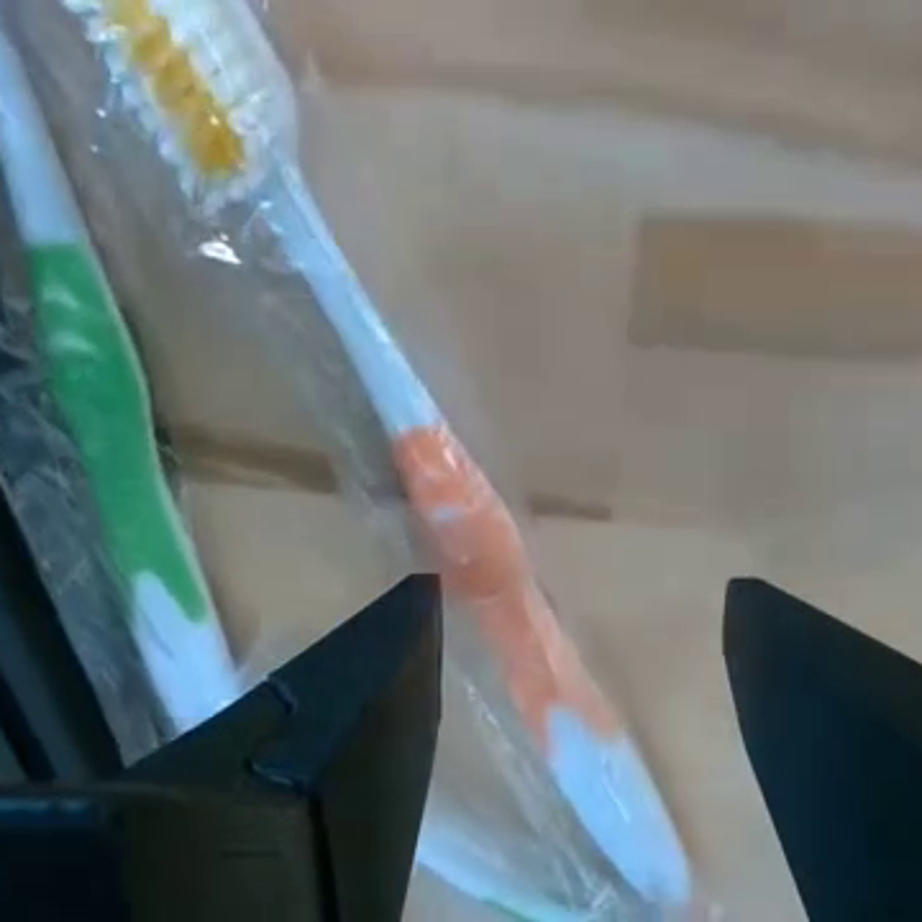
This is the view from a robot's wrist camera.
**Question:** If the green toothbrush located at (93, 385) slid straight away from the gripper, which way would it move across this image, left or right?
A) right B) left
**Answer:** B

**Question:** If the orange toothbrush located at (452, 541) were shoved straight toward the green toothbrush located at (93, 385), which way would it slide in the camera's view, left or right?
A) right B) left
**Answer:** B

